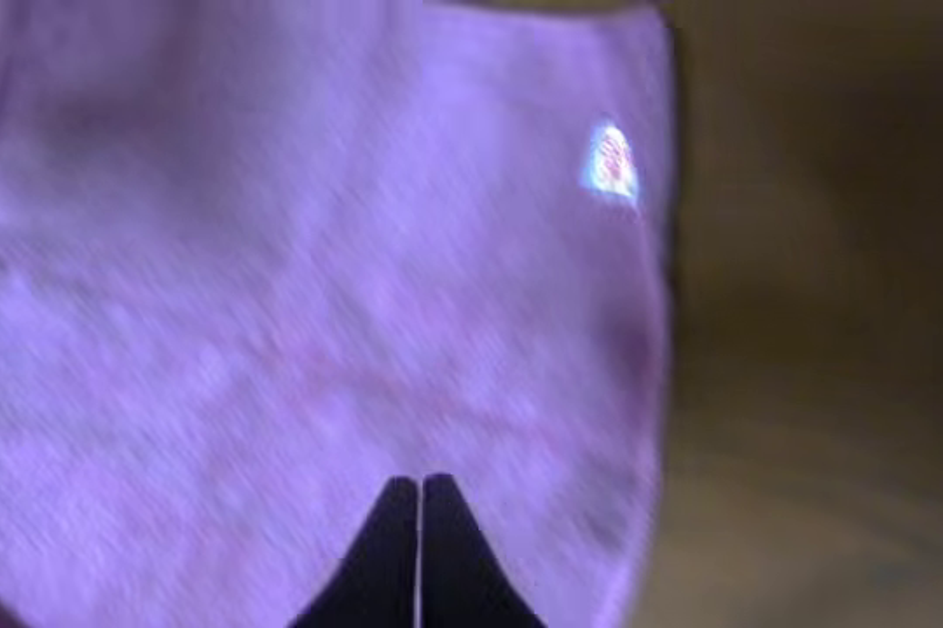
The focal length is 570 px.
- To be placed on the small white tag, does the purple cloth at (276, 286) have to go down or up in the frame?
[A] down [B] up
- B
- Is the width of the small white tag larger than 3.1 centimetres?
[A] Yes [B] No
- B
- If you use the purple cloth at (276, 286) as a reference, is the small white tag on the left or the right in the photo?
[A] right [B] left
- A
